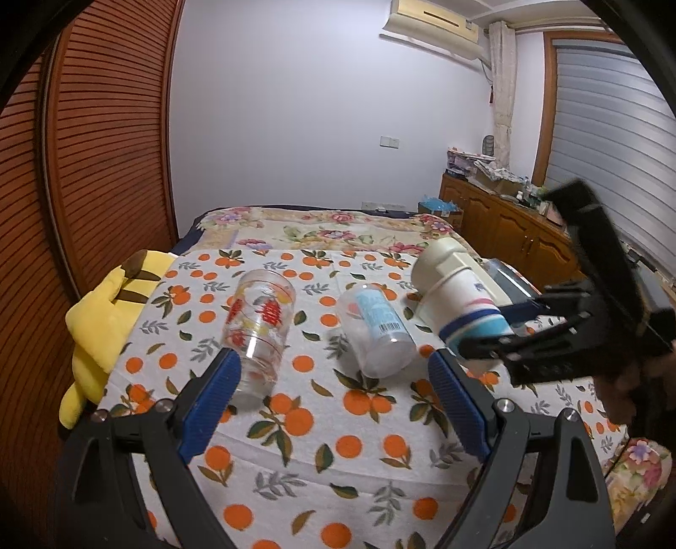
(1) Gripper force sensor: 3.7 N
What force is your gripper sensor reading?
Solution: My gripper force sensor reads 3.7 N.
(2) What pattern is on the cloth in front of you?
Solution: oranges and leaves
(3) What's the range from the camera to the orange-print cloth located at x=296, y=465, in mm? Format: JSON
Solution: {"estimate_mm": 154}
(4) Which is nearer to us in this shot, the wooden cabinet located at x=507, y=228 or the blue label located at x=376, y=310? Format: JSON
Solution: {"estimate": "blue label"}
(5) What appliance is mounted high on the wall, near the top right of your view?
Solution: air-conditioner
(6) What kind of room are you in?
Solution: bedroom
